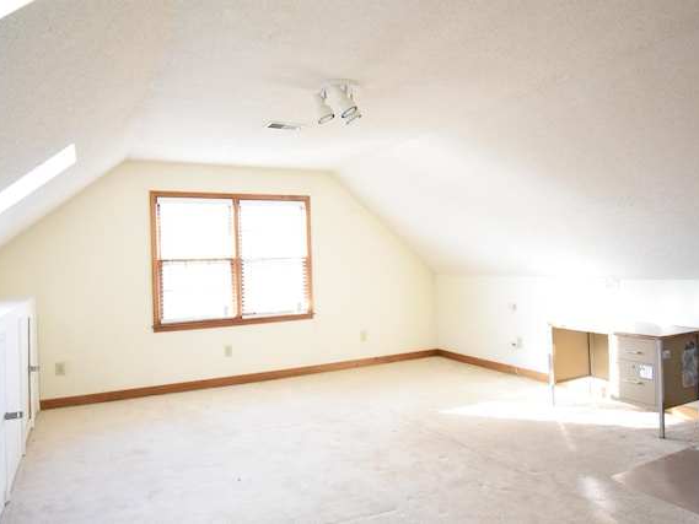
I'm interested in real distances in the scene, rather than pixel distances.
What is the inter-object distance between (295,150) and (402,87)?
5.95 ft

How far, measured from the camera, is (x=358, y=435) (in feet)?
12.1

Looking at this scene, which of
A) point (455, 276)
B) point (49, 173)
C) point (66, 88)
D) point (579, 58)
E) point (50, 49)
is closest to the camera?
point (50, 49)

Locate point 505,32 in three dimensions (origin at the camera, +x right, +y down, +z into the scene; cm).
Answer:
(70, -103, 229)

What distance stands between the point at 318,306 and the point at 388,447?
251 cm

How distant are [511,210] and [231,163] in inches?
109

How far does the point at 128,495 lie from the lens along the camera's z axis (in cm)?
284

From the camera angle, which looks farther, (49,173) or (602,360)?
(602,360)

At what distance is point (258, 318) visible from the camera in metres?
5.37

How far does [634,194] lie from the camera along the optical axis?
337 cm

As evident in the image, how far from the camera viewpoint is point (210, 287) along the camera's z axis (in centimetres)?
522

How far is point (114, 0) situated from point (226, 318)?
404 centimetres

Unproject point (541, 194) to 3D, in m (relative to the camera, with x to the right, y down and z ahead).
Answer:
(1.46, -0.52, 3.90)

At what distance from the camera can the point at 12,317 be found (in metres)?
3.05

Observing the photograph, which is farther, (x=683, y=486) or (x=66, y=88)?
(x=683, y=486)

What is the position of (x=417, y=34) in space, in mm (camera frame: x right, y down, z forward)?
(306, -1033, 2309)

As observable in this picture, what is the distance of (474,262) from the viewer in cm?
557

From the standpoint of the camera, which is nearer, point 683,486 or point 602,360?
point 683,486

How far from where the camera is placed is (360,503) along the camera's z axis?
8.75 feet

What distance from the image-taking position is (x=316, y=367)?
18.6 feet

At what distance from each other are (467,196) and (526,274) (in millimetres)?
1280

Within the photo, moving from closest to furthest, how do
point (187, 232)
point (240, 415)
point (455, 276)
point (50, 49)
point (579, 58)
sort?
point (50, 49) < point (579, 58) < point (240, 415) < point (187, 232) < point (455, 276)

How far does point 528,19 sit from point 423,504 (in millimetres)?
2371
